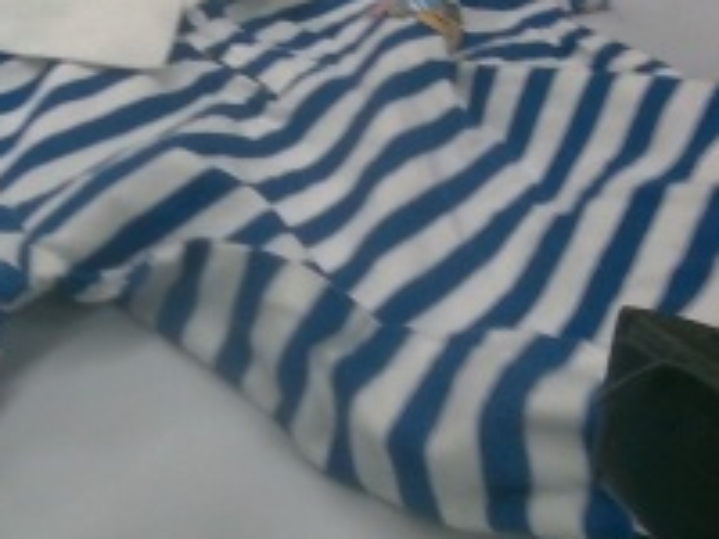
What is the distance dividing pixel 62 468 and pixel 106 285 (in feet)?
0.15

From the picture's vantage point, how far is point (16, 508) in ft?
0.49

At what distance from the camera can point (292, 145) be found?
250 mm

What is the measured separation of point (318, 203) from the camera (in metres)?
0.23

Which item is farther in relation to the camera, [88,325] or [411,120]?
[411,120]

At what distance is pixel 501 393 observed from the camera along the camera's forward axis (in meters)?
0.16

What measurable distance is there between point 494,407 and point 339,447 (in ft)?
0.11

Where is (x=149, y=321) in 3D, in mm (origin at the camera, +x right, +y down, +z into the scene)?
(-52, 13, 188)

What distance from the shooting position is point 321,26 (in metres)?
0.30

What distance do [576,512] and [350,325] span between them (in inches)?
2.28

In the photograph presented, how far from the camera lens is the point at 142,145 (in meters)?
0.22

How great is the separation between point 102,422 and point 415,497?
0.07 m

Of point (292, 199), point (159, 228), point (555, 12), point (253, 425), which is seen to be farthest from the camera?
point (555, 12)

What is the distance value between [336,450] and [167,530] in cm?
4.0

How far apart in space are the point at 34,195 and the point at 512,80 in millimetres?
166

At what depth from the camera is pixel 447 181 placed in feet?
0.81

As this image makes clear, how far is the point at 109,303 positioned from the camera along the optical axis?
0.19m

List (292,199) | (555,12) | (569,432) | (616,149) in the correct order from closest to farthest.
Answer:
(569,432), (292,199), (616,149), (555,12)

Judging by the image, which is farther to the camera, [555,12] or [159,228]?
[555,12]

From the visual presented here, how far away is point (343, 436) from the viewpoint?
0.550 feet

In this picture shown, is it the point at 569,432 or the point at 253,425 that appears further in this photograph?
the point at 253,425

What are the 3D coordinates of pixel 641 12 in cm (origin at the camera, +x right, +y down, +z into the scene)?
(11.7, -10.9, 36.6)

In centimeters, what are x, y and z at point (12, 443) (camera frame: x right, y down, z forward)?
(-7.6, 3.8, 15.9)
